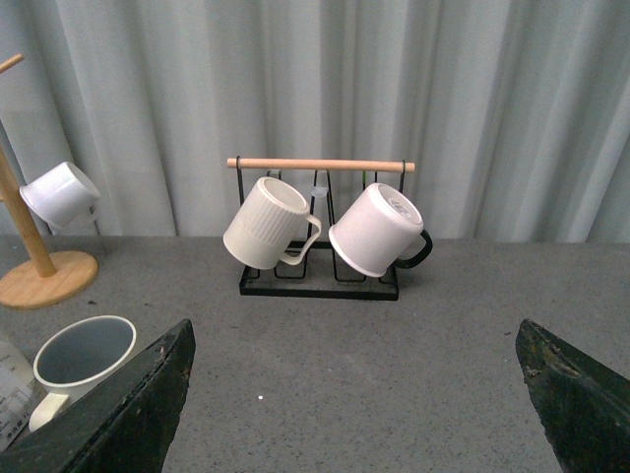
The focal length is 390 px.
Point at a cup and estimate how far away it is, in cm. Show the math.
Location: (270, 217)
Edge pixels: (250, 266), (298, 192)
Apparent size = √((298 − 250)² + (266 − 192)²) = 88 px
True size ≈ 11.6 cm
Depth = focal length × true size ÷ apparent size = 390 × 11.6 ÷ 88 = 51.4 cm
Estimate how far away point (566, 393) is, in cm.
8.1
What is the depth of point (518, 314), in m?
0.523
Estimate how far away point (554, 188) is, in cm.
67.1
